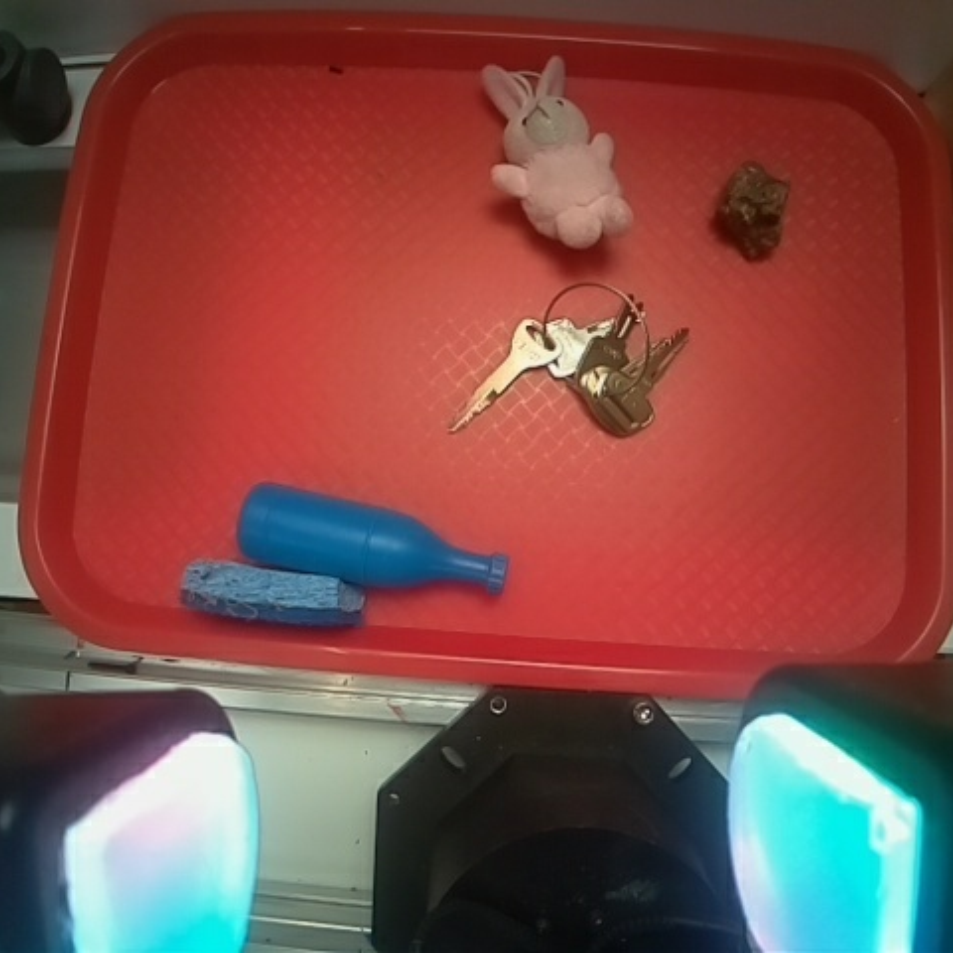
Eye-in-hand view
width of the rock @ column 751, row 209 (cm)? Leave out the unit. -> 3.3
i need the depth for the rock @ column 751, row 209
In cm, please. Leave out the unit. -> 29.7
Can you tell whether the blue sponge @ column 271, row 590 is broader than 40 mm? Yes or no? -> no
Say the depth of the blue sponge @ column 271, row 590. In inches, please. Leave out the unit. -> 10.8
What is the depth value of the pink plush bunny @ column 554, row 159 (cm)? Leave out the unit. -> 29.0
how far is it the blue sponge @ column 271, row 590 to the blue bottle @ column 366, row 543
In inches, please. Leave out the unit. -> 1.8
